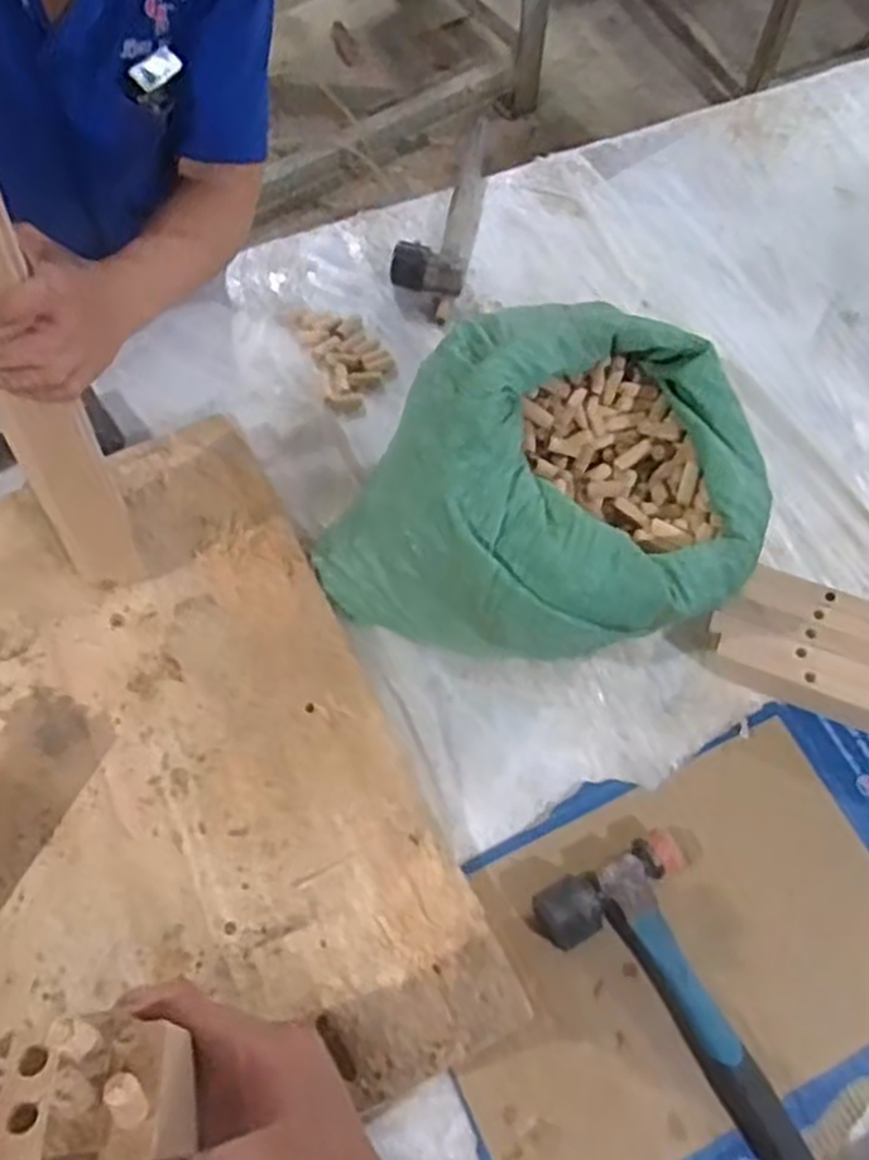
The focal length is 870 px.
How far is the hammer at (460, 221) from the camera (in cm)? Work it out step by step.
Edges: (481, 116), (435, 296)
Physical size parallel to the image plane ≈ 21.6 cm
Apparent size = √((481 - 435)² + (296 - 116)²) = 186 px
Distance = focal length × physical size / apparent size = 870 × 21.6 / 186 = 101.0 cm
